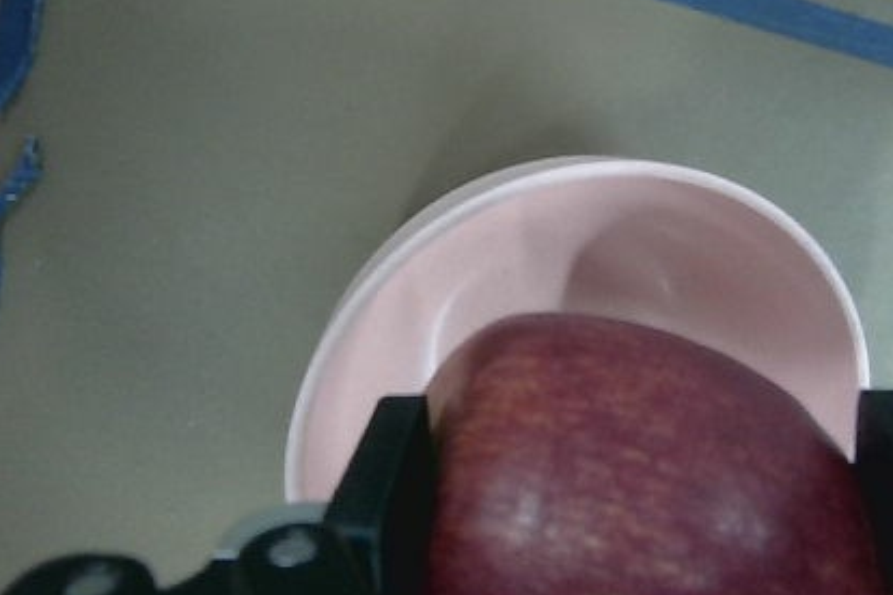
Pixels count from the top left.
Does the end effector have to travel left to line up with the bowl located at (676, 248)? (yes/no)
No.
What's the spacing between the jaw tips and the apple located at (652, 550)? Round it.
Approx. 4 cm.
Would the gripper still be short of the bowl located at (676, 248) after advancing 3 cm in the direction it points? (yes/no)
Yes.
